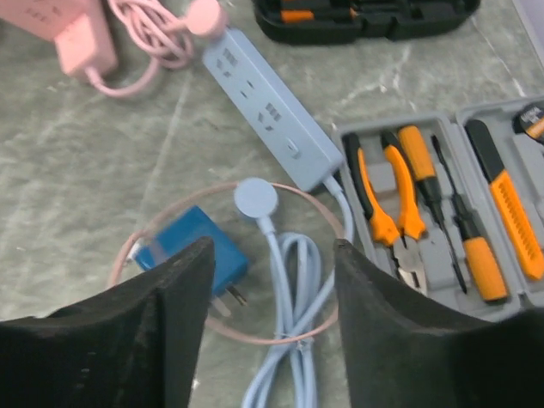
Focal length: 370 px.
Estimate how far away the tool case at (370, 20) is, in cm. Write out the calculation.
True size ≈ 23.0 cm
Edge pixels: (256, 20), (465, 20)
Size in pixels = 465 − 256 = 209 px
Depth = focal length × true size / size in pixels = 370 × 23.0 / 209 = 40.7 cm
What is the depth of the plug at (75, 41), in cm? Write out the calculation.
True size ≈ 5.1 cm
Edge pixels: (56, 47), (109, 31)
Size in pixels = √((109 − 56)² + (47 − 31)²) = 55 px
Depth = focal length × true size / size in pixels = 370 × 5.1 / 55 = 34.3 cm
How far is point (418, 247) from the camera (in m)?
0.322
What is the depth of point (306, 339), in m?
0.289
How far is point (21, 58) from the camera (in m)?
0.370
